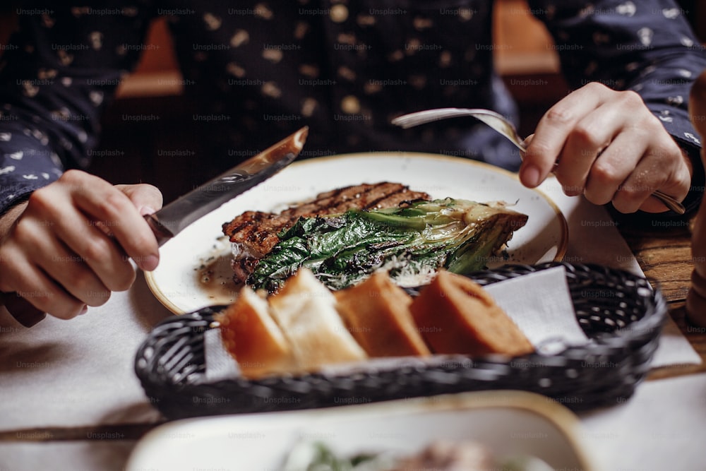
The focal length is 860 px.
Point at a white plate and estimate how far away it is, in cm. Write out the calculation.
Location: (309, 178)
Edge pixels: (162, 248), (541, 192)
Apparent span = √((541 − 162)² + (248 − 192)²) = 383 px
Actual span ≈ 26.9 cm
Distance from the camera = focal length × actual span / apparent span = 860 × 26.9 / 383 = 60.4 cm
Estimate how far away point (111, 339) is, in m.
0.51
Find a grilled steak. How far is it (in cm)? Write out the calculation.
Location: (333, 201)
Edge pixels: (233, 245), (425, 193)
Apparent span = √((425 − 233)² + (245 − 193)²) = 199 px
Actual span ≈ 13.3 cm
Distance from the camera = focal length × actual span / apparent span = 860 × 13.3 / 199 = 57.5 cm
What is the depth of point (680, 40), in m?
0.67
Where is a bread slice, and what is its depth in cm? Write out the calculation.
Location: (464, 319)
Edge pixels: (418, 296), (532, 350)
Apparent span = √((532 − 418)² + (350 − 296)²) = 126 px
Actual span ≈ 6.2 cm
Distance from the camera = focal length × actual span / apparent span = 860 × 6.2 / 126 = 42.3 cm
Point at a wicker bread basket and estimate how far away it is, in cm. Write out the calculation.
Location: (537, 372)
Edge pixels: (143, 385), (660, 330)
Apparent span = √((660 − 143)² + (385 − 330)²) = 520 px
Actual span ≈ 24.8 cm
Distance from the camera = focal length × actual span / apparent span = 860 × 24.8 / 520 = 41.0 cm
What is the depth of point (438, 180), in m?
0.64
